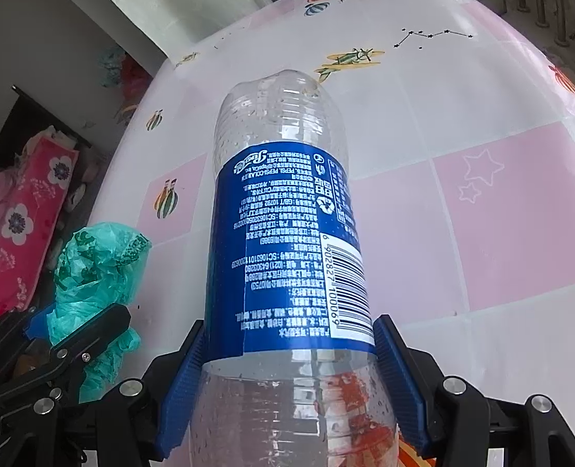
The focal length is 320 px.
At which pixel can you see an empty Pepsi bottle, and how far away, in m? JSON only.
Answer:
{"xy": [289, 225], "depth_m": 0.105}

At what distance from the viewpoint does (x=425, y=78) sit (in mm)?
209

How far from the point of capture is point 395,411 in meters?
0.081

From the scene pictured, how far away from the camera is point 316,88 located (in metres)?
0.155

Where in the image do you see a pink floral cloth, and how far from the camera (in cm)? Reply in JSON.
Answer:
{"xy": [18, 236], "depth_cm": 145.5}

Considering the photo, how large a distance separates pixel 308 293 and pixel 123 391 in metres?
0.061

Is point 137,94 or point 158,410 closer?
point 158,410

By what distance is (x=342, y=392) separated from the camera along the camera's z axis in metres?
0.081

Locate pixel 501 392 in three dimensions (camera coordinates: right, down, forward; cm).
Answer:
(9.2, 6.7, 10.2)

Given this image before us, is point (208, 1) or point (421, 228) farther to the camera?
point (208, 1)

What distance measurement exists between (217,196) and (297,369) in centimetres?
7.8

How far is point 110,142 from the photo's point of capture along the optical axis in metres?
1.992

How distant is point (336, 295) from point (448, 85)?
0.624ft

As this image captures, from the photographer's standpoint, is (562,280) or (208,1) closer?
(562,280)

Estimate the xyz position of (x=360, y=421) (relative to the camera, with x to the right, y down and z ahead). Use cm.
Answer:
(2.1, 5.3, 7.8)

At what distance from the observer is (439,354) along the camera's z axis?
12.6 centimetres

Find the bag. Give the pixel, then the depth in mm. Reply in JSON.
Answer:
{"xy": [96, 267], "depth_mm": 162}

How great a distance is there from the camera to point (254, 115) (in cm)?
13.9

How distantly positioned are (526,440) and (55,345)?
0.196m

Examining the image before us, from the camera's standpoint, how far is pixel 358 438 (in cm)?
7.4
